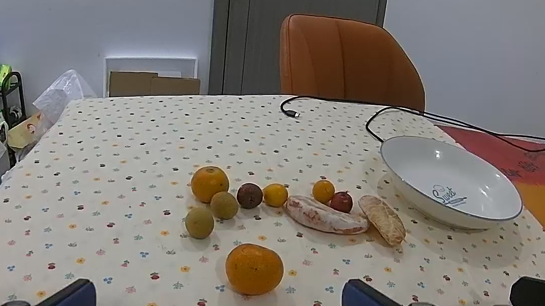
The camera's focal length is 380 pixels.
Suppose the robot picks up the large orange at [254, 269], then the red fruit at [341, 201]. Which way does its hand move between the picks, right or left?
[A] right
[B] left
Answer:
A
Loading items starting from the right side of the image, is the red fruit at [341, 201] loaded after or before the large orange at [254, 269]?
[A] before
[B] after
Answer:
A
For a narrow frame that holds only half the photo, left or right, which half should go in so the part of the rack at [17, 85] is included?
[A] left
[B] right
Answer:
A
If y grows downward from the top of the photo, does the dark plum have a smaller y than the large orange at [254, 269]?
[A] yes
[B] no
Answer:
A
